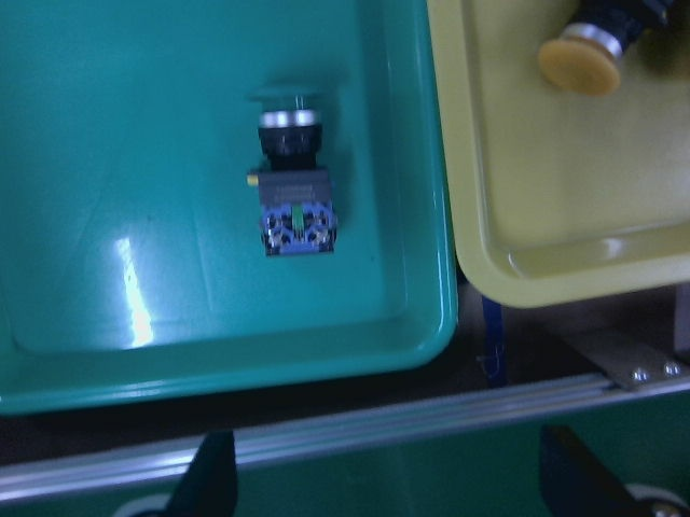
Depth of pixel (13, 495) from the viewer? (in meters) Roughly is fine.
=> ~0.21 meters
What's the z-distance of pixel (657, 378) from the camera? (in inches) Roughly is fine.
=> ~9 inches
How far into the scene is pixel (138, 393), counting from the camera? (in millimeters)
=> ~247 millimeters
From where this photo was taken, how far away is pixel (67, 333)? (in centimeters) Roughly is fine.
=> ~26 centimeters
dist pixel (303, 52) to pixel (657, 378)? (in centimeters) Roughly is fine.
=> ~22 centimeters
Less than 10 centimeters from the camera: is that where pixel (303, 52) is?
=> no
